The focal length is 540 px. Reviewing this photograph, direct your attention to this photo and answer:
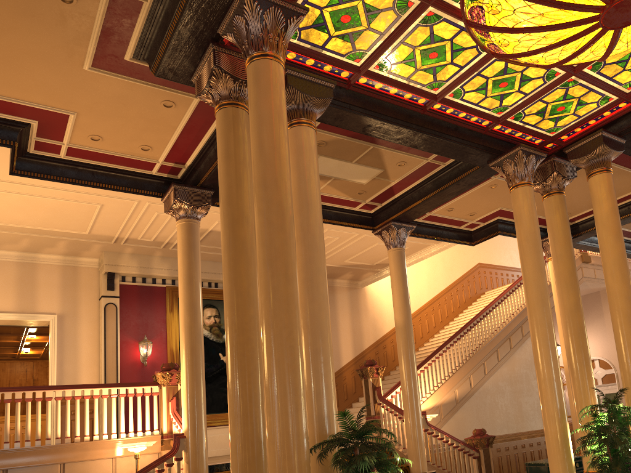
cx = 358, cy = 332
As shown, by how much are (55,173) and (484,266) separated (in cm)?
1535

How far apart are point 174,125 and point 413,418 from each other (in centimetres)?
649

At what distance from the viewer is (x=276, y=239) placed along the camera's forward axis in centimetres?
462

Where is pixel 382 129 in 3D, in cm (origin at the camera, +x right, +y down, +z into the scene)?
(30, -278, 735)

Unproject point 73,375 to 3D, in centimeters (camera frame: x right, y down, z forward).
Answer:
(-622, 95, 1174)

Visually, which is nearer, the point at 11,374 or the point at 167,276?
the point at 167,276

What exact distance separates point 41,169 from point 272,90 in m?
4.79

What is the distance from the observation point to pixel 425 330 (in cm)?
1787

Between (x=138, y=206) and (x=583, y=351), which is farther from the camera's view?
(x=138, y=206)

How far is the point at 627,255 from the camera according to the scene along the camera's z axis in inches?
594

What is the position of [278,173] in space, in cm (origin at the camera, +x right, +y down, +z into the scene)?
(-72, -140, 473)

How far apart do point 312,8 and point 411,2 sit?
3.39ft

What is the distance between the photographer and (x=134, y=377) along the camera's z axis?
12220 millimetres

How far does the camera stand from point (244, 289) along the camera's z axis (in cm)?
525

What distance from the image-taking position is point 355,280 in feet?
54.1

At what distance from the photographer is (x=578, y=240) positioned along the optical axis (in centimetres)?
1326

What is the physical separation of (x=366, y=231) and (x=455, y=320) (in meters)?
7.00

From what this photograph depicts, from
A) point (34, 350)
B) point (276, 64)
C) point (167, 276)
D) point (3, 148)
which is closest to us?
point (276, 64)

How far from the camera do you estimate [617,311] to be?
7809mm

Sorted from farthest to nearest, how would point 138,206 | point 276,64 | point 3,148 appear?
point 138,206 → point 3,148 → point 276,64

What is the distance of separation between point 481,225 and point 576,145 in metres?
4.15

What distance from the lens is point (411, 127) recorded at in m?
7.44

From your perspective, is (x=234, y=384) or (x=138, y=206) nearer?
(x=234, y=384)
